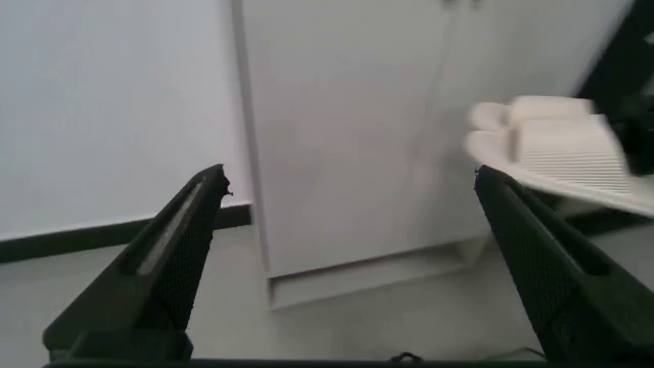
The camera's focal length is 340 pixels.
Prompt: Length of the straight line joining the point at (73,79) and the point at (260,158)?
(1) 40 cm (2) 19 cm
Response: 1

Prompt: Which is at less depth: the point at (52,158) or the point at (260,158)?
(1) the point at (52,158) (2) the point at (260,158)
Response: 2

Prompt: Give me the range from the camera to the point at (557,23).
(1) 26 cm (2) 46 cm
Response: 2

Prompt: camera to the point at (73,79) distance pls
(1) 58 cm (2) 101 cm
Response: 1

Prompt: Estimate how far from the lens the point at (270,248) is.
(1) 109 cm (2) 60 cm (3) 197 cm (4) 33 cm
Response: 2

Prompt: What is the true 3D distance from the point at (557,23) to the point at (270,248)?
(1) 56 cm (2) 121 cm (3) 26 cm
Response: 1

